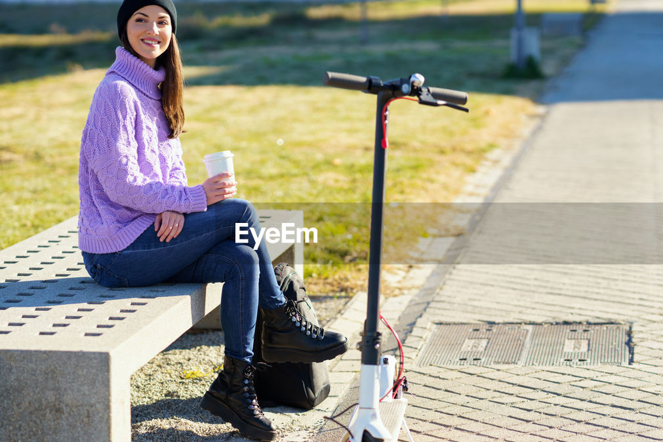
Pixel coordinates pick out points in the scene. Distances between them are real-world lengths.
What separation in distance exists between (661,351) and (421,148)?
6226 millimetres

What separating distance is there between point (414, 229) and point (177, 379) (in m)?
3.17

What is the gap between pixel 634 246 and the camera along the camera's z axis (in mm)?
6476

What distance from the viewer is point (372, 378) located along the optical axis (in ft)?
9.71

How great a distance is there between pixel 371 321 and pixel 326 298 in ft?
8.39

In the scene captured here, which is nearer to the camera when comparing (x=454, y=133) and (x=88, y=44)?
(x=454, y=133)

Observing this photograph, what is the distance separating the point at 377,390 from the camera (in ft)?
9.74

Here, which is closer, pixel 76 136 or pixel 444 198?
pixel 444 198

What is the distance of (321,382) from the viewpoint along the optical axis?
4.05 m

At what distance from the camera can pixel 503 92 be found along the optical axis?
15.6 meters

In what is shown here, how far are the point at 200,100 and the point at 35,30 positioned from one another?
22509 millimetres

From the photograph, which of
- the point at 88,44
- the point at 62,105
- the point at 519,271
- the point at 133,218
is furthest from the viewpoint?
the point at 88,44

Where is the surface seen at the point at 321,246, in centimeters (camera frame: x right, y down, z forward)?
(-8, 19, 650)

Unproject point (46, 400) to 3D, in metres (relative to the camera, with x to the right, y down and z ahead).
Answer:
(-0.89, 0.56, 2.84)

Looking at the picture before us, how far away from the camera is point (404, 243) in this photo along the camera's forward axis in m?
6.73

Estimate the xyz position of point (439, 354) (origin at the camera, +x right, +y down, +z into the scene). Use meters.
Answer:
(0.54, 0.67, 4.56)

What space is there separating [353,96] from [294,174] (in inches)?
281

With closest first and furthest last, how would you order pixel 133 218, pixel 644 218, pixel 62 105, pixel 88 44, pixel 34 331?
1. pixel 34 331
2. pixel 133 218
3. pixel 644 218
4. pixel 62 105
5. pixel 88 44

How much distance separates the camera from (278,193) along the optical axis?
26.1 feet

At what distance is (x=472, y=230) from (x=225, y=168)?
13.0 feet

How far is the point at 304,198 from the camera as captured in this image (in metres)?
7.84

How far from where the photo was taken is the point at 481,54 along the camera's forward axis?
73.8 feet

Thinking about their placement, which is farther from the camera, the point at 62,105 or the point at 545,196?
the point at 62,105
